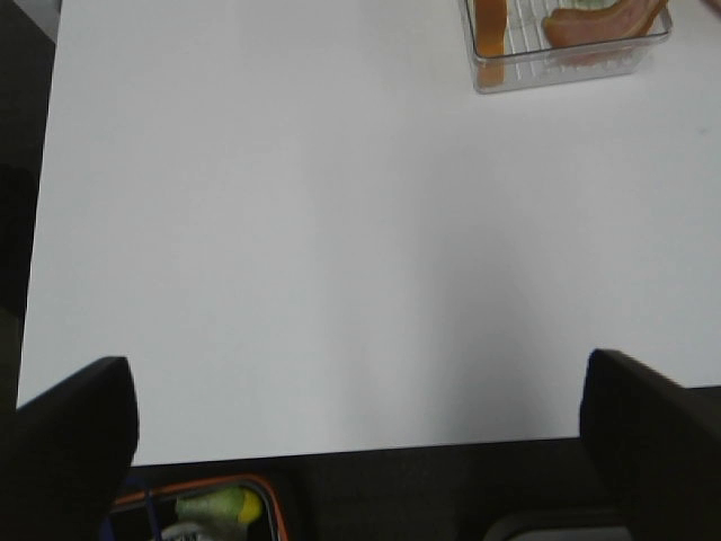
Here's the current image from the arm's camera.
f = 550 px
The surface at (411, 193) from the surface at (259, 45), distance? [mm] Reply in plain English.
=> The distance is about 182 mm.
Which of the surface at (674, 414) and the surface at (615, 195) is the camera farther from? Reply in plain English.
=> The surface at (615, 195), it's more distant.
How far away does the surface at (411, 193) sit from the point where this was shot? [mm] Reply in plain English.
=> 408 mm, roughly.
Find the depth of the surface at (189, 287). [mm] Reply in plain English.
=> The surface at (189, 287) sits about 404 mm away.
